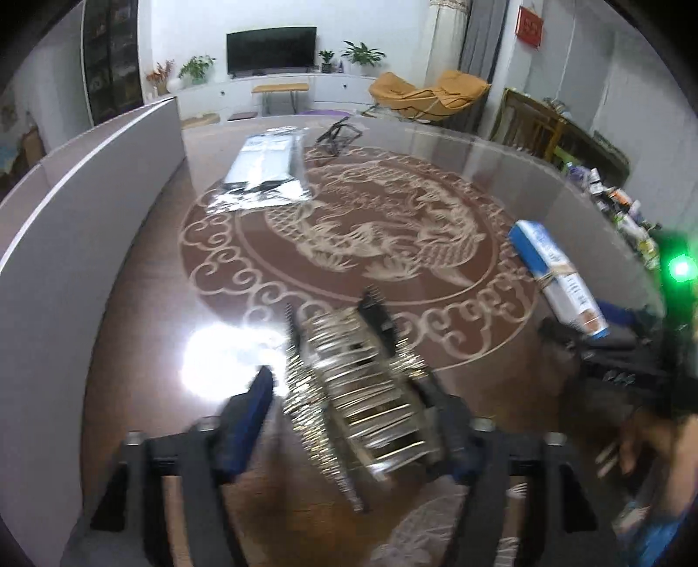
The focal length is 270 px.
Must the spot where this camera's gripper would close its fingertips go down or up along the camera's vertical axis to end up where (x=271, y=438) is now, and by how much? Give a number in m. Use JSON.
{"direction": "down", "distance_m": 0.034}

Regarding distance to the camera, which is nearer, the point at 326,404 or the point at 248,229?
the point at 326,404

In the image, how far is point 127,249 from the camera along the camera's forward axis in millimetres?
183

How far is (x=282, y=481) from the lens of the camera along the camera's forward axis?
10.6 cm

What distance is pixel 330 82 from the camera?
2069mm

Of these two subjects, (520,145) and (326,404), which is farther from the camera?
(520,145)

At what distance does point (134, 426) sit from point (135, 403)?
0.015m

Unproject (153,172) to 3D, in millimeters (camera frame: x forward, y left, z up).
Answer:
(221, 208, 143)

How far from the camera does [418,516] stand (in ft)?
0.319

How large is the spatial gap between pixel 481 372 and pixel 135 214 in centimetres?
31.7

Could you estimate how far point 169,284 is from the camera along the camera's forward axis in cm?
17.0

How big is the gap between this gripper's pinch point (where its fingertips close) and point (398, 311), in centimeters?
6.2

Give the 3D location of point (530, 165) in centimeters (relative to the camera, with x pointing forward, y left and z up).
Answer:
(45.7, -45.1, 32.3)

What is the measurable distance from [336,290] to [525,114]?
8.433 feet

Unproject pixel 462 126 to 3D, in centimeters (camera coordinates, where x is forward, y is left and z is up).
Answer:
(201.7, -119.3, 170.7)

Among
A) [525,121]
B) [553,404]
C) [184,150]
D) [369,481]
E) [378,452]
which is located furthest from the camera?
[525,121]

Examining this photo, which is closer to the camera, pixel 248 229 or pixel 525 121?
pixel 248 229

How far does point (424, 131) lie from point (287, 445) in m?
0.560

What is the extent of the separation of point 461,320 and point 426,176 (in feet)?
0.704

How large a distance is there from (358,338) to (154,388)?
4.80 inches

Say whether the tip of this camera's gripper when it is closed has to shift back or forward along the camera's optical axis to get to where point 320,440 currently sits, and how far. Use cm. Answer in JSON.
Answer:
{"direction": "back", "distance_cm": 3.5}

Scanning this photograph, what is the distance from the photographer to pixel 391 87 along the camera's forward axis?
5.537 feet

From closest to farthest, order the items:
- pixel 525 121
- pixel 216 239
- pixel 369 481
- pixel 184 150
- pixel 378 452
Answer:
1. pixel 378 452
2. pixel 369 481
3. pixel 216 239
4. pixel 184 150
5. pixel 525 121

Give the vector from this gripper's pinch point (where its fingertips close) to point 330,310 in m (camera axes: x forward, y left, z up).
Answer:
(0.038, 0.006, 0.029)

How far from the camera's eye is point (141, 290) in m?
0.164

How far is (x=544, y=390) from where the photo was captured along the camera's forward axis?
0.140 m

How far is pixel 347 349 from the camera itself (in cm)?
11.4
